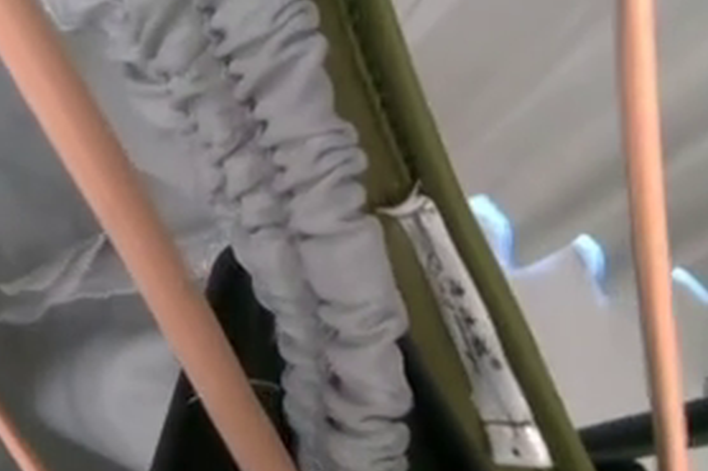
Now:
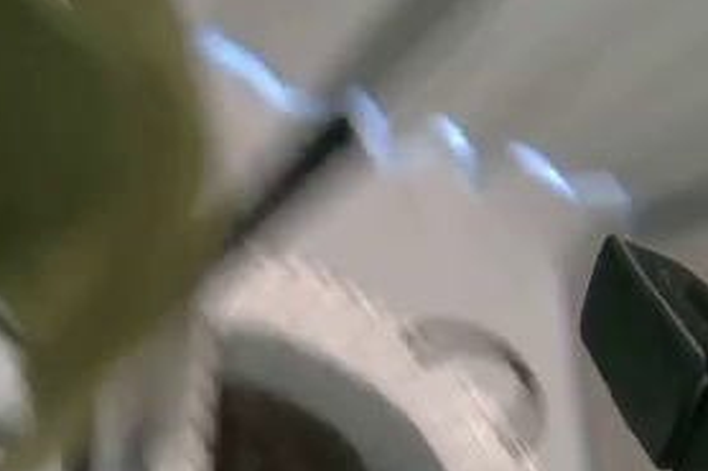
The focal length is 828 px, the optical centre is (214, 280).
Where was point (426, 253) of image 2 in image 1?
[563, 378]
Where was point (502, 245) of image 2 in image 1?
[644, 366]
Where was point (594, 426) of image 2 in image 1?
out of view
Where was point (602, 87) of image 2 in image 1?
out of view
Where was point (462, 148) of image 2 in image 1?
[599, 260]
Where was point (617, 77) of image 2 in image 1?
out of view
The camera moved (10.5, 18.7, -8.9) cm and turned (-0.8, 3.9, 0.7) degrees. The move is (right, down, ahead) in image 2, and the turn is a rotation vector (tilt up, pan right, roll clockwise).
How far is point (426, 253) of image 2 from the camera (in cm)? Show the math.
Same point in image 1: (563, 378)
Lens distortion: small
With the camera's turn undone = (563, 378) rotated by (0.8, -3.9, -0.7) degrees = (499, 360)
Parallax in y = 360 − 253 = 107 px
Pixels from centre = 360 − 280 = 80 px
Depth = (focal length × move down − pixels from centre × move ahead) ÷ parallax = (828 × 18.7 − 80 × (-8.9)) ÷ 107 = (15483.6 − (-712)) ÷ 107 = 16195.6 ÷ 107 = 151.4 cm
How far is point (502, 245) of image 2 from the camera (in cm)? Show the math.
Same point in image 1: (644, 366)
Lens distortion: small
With the camera's turn undone = (644, 366) rotated by (0.8, -3.9, -0.7) degrees = (575, 347)
Parallax in y = 347 − 245 = 102 px
Pixels from centre = 347 − 280 = 67 px
Depth = (focal length × move down − pixels from centre × move ahead) ÷ parallax = (828 × 18.7 − 67 × (-8.9)) ÷ 102 = (15483.6 − (-596.3)) ÷ 102 = 16079.9 ÷ 102 = 157.6 cm
